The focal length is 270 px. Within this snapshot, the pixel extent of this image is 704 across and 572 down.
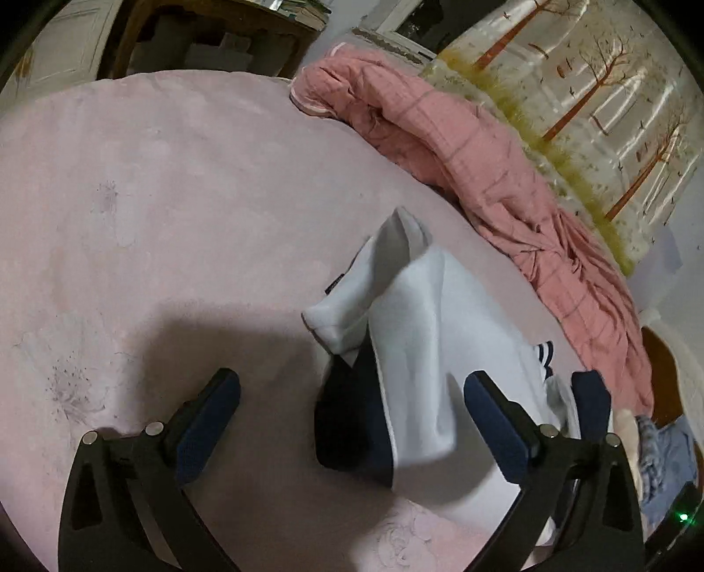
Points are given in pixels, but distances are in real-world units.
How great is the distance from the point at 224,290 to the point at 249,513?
105mm

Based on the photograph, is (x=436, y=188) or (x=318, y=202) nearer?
(x=318, y=202)

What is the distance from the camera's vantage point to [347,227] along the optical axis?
229 millimetres

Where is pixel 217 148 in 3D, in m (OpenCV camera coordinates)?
(-0.121, -0.132, 0.198)

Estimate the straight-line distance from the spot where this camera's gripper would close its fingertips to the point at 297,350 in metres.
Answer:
0.027

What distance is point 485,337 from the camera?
0.162 meters

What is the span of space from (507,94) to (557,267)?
690mm

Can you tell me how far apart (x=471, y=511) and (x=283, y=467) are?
9.2 centimetres

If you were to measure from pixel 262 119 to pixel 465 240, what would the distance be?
36.1 centimetres

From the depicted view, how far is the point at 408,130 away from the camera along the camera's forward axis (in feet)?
1.366

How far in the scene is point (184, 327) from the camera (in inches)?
4.13

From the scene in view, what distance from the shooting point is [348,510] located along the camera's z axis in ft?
0.304

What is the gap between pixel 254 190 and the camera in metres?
0.189

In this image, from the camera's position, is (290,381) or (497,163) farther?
(497,163)

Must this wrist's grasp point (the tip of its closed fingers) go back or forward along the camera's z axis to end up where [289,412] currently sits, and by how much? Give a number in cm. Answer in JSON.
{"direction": "back", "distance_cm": 2.0}

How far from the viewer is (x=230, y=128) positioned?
0.766 feet

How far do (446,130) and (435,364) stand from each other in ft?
1.508

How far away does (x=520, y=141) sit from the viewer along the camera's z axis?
844mm

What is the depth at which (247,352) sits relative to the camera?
0.383 ft

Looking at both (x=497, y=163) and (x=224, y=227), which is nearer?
(x=224, y=227)

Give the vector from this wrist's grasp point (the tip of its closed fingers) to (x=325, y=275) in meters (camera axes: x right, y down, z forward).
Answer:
(-0.016, -0.047, 0.046)

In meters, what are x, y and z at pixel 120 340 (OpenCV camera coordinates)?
(-0.097, 0.020, 0.082)

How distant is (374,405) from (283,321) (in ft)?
0.218

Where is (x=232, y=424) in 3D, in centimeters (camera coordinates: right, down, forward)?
(-4.8, 5.3, 9.4)

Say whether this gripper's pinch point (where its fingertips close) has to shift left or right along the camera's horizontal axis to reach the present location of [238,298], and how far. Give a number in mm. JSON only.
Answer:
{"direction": "left", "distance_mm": 57}

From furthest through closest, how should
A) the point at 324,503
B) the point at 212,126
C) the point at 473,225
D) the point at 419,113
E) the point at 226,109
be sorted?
the point at 473,225 → the point at 419,113 → the point at 226,109 → the point at 212,126 → the point at 324,503

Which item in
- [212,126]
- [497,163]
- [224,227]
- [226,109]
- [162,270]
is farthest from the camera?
[497,163]
